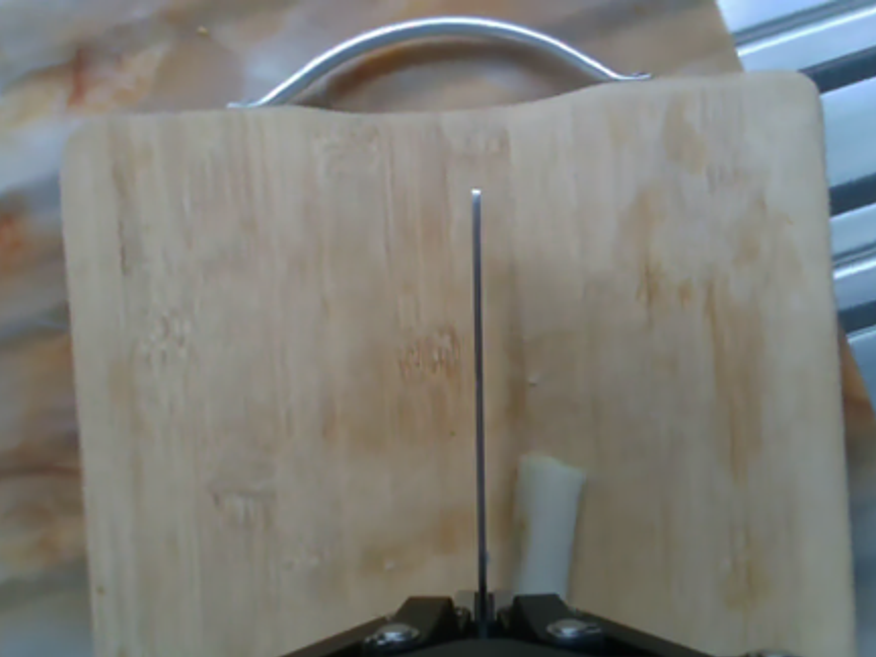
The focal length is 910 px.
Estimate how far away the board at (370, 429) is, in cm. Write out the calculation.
Real span ≈ 23.4 cm
Endpoints: (81, 449), (838, 398)
Apparent span = sqrt((838 - 81)^2 + (449 - 398)^2) = 759 px
Distance from the camera = focal length * real span / apparent span = 910 * 23.4 / 759 = 28.1 cm
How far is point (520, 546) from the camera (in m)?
0.29
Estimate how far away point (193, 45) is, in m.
0.30
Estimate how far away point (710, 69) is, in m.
0.30
